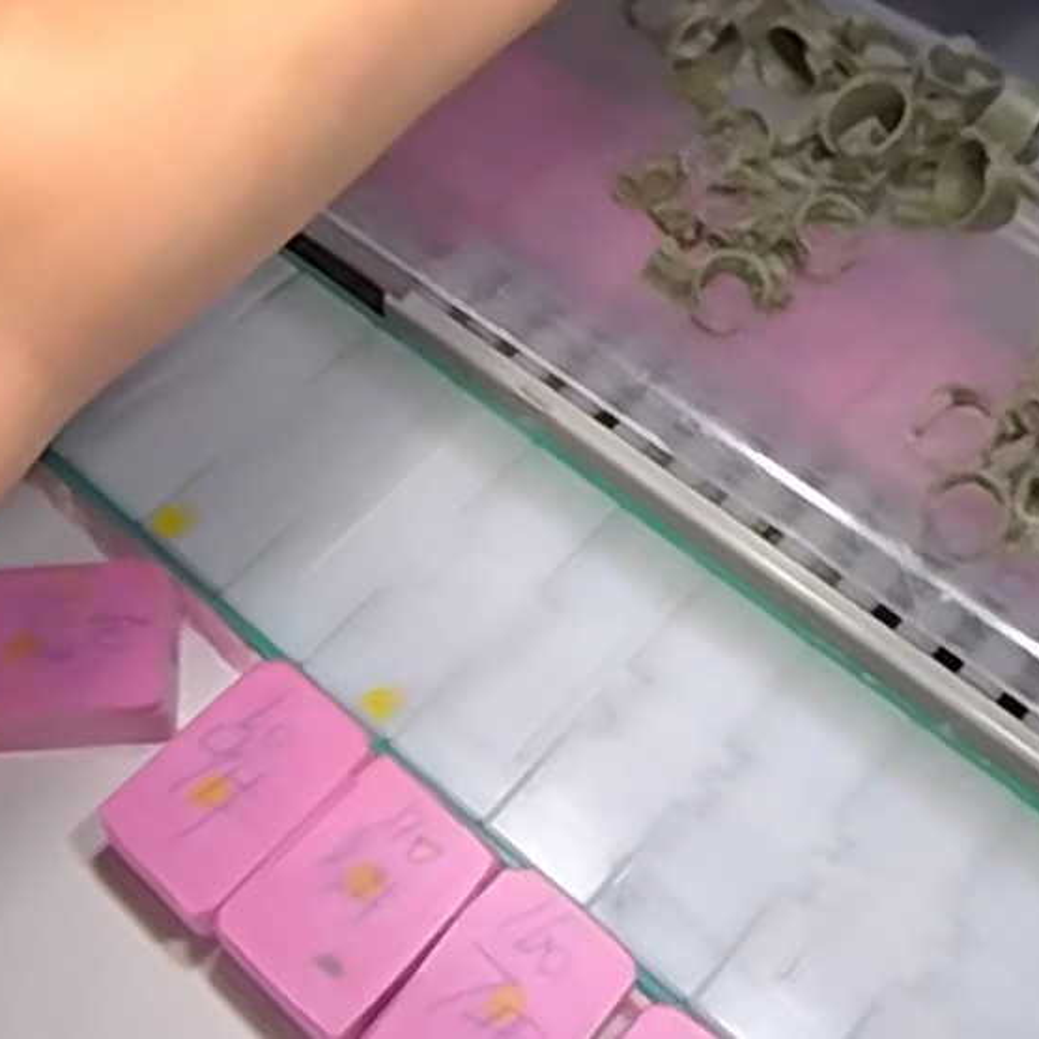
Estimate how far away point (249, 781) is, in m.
0.402
